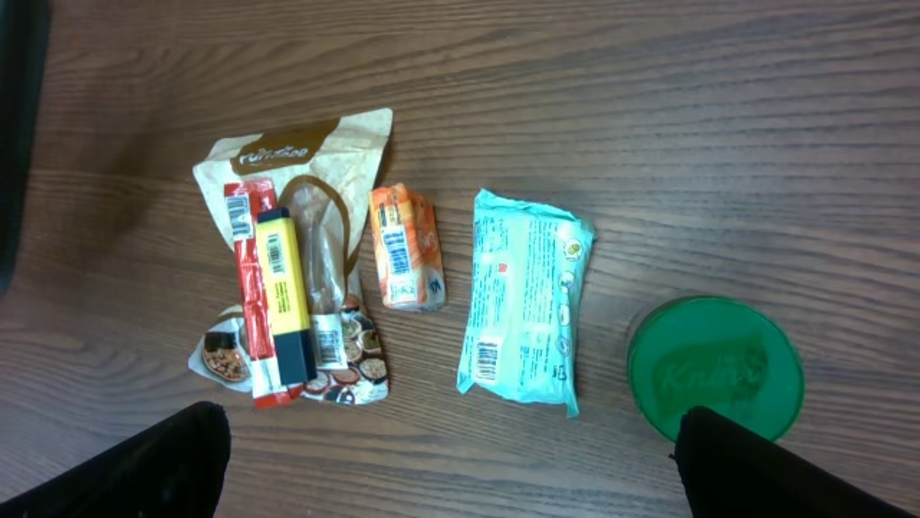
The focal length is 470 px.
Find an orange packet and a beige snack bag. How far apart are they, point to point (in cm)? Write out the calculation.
Orange packet: pixel (407, 245), depth ≈ 28.0 cm
Beige snack bag: pixel (318, 160), depth ≈ 31.7 cm
Offset in the image plane ≈ 8.7 cm
Depth offset = 31.7 - 28.0 = 3.7 cm
Straight-line distance = √(offset in the image plane² + depth offset²) = √(8.7² + 3.7²) = 9.5 cm
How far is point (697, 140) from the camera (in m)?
0.276
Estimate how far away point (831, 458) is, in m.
0.244
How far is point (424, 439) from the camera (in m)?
0.322
